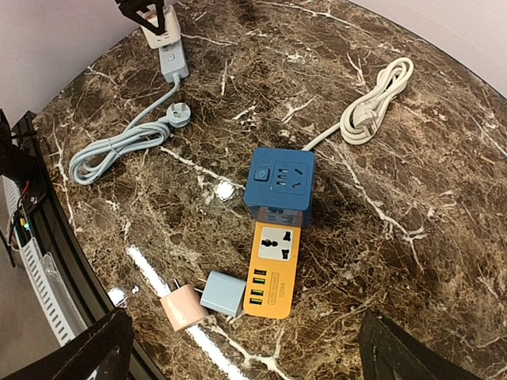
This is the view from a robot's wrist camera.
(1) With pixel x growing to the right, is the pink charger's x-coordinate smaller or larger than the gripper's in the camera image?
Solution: smaller
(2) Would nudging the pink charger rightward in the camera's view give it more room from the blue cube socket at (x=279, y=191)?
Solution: no
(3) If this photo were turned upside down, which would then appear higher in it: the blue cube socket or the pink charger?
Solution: the pink charger
